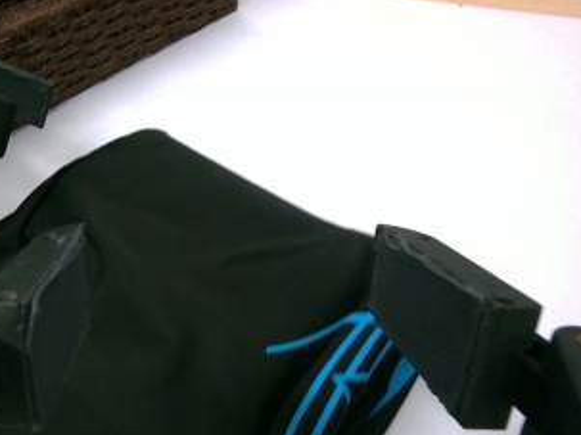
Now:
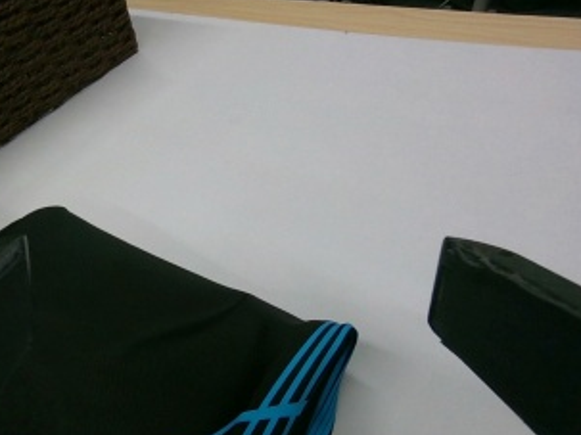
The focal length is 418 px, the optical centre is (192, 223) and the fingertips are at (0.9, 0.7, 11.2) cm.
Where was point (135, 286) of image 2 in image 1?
[231, 207]
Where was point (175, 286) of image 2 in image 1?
[271, 212]
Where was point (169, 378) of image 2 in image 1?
[264, 289]
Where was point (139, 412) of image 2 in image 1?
[235, 313]
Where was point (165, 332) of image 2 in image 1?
[260, 251]
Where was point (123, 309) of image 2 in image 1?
[219, 225]
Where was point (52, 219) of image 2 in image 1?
[153, 140]
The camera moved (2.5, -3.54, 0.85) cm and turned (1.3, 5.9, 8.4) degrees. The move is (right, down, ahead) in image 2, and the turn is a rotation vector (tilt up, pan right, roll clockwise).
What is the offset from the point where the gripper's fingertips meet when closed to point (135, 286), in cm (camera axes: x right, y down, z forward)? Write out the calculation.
Same point in image 1: (231, 207)
Lens distortion: small
With the camera's turn undone = (231, 207) rotated by (-1.3, -5.9, -8.4) degrees = (186, 214)
Parallax in y = 214 − 286 = -72 px
Pixels from centre = 214 − 223 = -9 px
Depth = (focal length × move down − pixels from centre × move ahead) / parallax = (418 × (-3.54) − (-9) × 0.85) / (-72) = (-1479.72 − (-7.65)) / (-72) = -1472.07 / (-72) = 20.4 cm
Right of the camera = (x − centre x) × depth / focal length = (135 − 192) × 20.4 / 418 = -2.8 cm
Down from the camera = (y − centre y) × depth / focal length = (286 − 223) × 20.4 / 418 = 3.1 cm
Offset = (right, down, depth) − fingertips = (-2.8, 3.1, 20.4) − (0.9, 0.7, 11.2) = (-3.7, 2.4, 9.2) cm
Between the fingers? no
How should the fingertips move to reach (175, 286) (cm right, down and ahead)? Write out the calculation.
Same point in image 1: (271, 212)
Lens distortion: small
With the camera's turn undone = (271, 212) rotated by (-1.3, -5.9, -8.4) degrees = (226, 213)
Parallax in y = 213 − 286 = -73 px
Pixels from centre = 213 − 223 = -10 px
Depth = (focal length × move down − pixels from centre × move ahead) / parallax = (418 × (-3.54) − (-10) × 0.85) / (-73) = (-1479.72 − (-8.5)) / (-73) = -1471.22 / (-73) = 20.2 cm
Right of the camera = (x − centre x) × depth / focal length = (175 − 192) × 20.2 / 418 = -0.8 cm
Down from the camera = (y − centre y) × depth / focal length = (286 − 223) × 20.2 / 418 = 3.0 cm
Offset = (right, down, depth) − fingertips = (-0.8, 3.0, 20.2) − (0.9, 0.7, 11.2) = (-1.7, 2.3, 9.0) cm
Between the fingers? no
